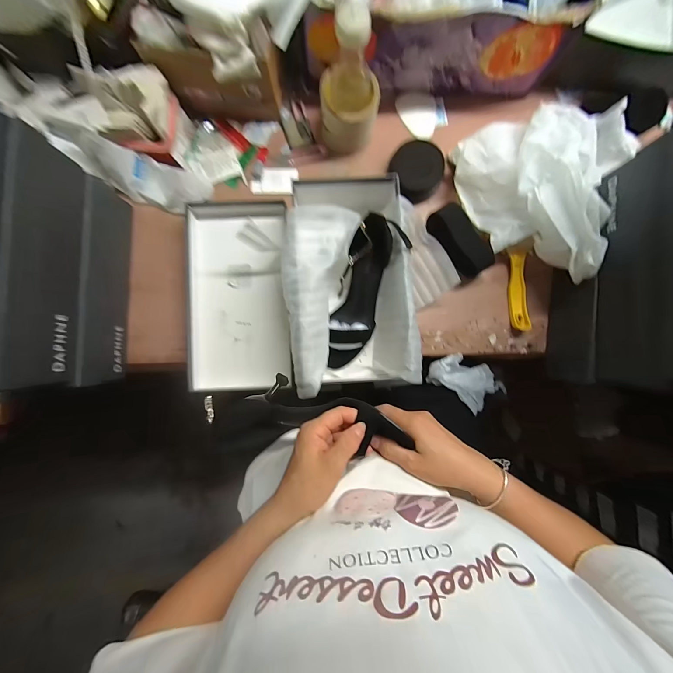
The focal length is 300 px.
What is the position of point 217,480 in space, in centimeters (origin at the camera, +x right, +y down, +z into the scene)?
(-46.2, 56.2, 115.8)

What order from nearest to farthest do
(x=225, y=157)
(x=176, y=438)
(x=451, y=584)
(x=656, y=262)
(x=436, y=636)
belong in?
(x=436, y=636)
(x=451, y=584)
(x=656, y=262)
(x=225, y=157)
(x=176, y=438)

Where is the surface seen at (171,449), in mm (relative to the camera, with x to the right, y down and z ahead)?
(-649, 447, 1177)

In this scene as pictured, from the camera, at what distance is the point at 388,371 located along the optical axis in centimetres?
44.7

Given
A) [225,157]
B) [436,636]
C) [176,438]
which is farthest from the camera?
[176,438]

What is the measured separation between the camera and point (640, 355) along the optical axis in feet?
1.16

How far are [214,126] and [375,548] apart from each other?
0.63 meters

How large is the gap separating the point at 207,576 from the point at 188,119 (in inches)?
25.23

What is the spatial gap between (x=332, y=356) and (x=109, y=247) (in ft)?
1.26

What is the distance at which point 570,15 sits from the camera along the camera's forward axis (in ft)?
1.26

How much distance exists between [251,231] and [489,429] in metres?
1.10

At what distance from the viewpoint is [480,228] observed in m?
0.48

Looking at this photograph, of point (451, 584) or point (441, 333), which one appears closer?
point (451, 584)

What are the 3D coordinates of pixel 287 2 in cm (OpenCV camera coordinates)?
(-6.0, -41.7, 37.4)

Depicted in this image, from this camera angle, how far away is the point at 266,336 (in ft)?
1.69

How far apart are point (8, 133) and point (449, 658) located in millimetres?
598

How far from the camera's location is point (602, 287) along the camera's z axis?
1.344 ft

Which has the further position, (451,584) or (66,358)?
(66,358)

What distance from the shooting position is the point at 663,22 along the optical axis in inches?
20.36

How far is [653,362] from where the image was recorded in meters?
0.33

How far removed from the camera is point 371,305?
0.48 meters

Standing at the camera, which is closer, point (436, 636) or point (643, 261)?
point (436, 636)

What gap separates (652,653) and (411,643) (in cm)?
14.1
